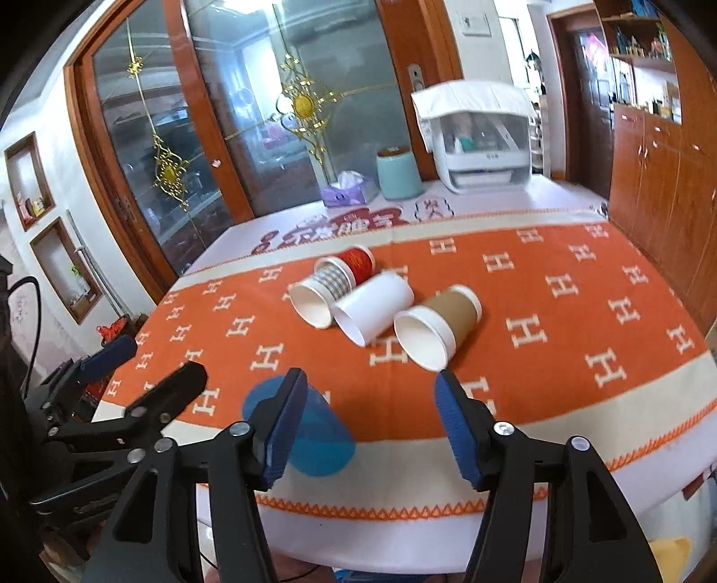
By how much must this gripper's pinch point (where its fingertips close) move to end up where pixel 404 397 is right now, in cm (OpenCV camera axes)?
(3.5, 5.6, 14.6)

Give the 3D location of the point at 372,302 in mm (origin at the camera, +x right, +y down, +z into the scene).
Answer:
(2, -8, 323)

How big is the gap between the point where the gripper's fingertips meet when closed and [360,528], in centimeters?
16.3

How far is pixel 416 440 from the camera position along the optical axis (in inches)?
9.35

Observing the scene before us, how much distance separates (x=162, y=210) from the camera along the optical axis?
1.29 m

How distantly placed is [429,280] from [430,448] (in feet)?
0.82

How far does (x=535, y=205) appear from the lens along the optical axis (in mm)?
524

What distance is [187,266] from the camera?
143.9cm

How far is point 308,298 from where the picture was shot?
374mm

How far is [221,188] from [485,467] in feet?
3.45

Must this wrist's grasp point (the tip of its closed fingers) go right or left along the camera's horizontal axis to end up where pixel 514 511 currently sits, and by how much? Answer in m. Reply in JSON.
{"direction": "right", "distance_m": 0.031}

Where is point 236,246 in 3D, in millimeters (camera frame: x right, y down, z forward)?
(-395, -185, 733)

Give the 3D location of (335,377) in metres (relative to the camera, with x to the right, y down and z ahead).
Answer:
(-0.041, 0.080, 0.316)

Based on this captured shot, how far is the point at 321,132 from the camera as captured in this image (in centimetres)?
71.6

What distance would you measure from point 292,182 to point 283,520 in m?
0.92

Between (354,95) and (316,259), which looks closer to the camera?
(316,259)

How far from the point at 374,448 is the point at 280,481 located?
0.10 meters

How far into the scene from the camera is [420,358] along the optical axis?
0.30 m

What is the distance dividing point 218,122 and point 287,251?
0.59 meters

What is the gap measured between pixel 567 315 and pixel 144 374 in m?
0.72

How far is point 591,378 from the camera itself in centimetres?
22.2

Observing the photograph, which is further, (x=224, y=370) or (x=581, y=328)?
(x=224, y=370)

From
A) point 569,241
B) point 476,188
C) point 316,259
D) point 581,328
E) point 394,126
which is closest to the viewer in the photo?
point 581,328

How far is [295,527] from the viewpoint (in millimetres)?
189

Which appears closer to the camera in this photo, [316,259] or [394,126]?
[316,259]

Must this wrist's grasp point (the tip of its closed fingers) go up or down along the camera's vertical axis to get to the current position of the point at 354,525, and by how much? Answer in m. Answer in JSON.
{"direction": "down", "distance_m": 0.153}

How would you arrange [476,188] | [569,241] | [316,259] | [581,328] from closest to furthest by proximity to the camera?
[581,328] → [569,241] → [316,259] → [476,188]
